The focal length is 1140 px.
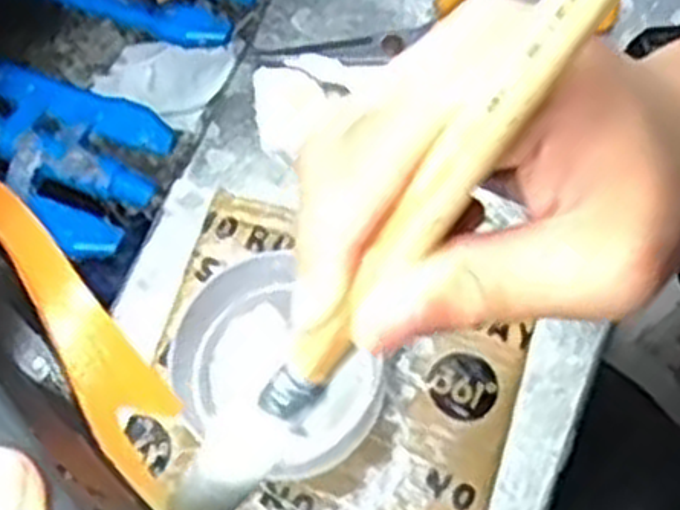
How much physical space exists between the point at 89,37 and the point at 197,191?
242 mm

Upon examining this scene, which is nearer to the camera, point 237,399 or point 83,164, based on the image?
point 237,399

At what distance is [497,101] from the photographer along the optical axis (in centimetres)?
20.3

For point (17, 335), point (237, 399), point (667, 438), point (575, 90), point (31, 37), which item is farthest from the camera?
point (667, 438)

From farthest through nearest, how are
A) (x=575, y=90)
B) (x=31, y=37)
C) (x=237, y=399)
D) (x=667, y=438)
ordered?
(x=667, y=438)
(x=31, y=37)
(x=237, y=399)
(x=575, y=90)

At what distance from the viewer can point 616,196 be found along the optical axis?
0.738 ft

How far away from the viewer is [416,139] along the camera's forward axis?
0.214m

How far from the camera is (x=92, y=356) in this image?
31.2 cm

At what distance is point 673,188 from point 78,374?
166 millimetres

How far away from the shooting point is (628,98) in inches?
8.79

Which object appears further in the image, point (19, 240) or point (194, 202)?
point (194, 202)

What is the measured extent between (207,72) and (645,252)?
565 mm

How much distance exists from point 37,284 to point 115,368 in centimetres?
3.2

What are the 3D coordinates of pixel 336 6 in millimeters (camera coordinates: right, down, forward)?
(-2, -143, 651)

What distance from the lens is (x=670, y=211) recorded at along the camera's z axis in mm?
229

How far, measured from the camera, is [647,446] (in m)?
1.234

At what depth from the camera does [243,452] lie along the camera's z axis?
26.2 cm

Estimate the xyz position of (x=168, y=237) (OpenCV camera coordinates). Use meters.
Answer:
(-0.090, -0.010, 0.607)

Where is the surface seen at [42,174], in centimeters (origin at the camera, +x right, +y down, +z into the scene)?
(-16.9, -4.6, 65.4)

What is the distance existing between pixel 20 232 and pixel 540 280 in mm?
153

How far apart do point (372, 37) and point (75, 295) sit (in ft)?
1.171

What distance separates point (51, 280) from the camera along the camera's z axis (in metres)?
0.316
